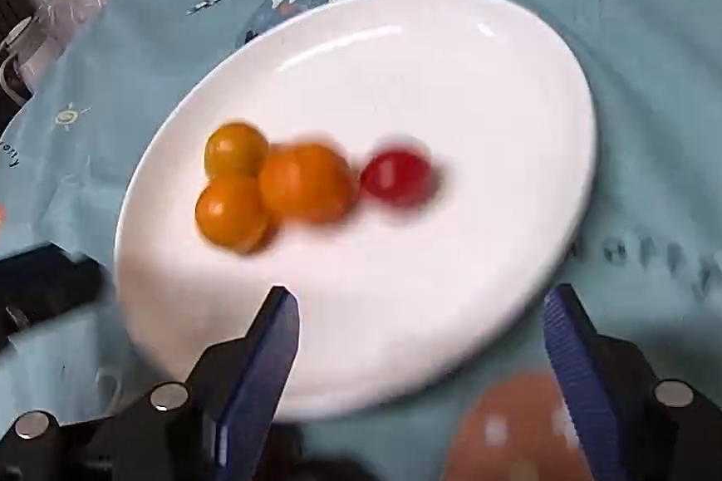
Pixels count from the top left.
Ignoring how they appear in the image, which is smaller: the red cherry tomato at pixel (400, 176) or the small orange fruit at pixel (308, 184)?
the red cherry tomato
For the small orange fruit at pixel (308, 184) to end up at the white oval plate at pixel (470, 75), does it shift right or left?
right
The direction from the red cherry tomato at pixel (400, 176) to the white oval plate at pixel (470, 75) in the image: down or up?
up
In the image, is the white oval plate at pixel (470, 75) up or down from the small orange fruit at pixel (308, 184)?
up
